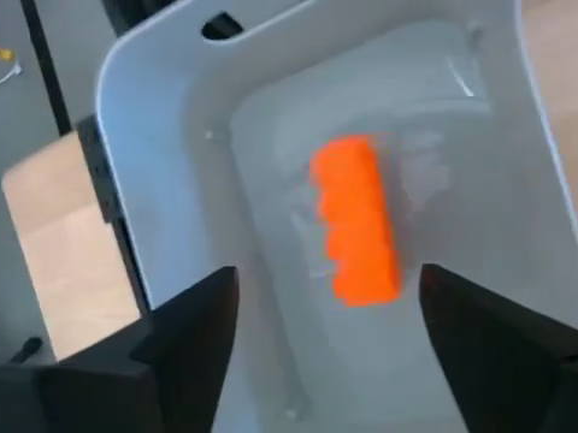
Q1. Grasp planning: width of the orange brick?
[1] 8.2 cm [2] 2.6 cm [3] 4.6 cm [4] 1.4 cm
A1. [2]

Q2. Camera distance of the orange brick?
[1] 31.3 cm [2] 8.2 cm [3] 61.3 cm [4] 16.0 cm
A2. [4]

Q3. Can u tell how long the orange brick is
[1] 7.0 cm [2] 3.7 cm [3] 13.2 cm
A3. [1]

